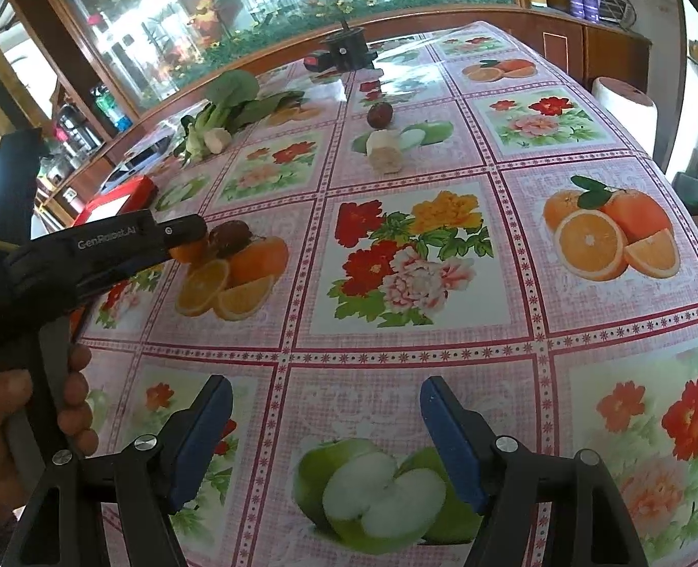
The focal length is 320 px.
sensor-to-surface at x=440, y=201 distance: 0.18 m.
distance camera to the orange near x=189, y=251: 0.20 m.
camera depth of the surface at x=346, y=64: 0.39 m.
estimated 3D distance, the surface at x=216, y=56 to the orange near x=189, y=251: 1.30 m.
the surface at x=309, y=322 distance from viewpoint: 0.16 m.
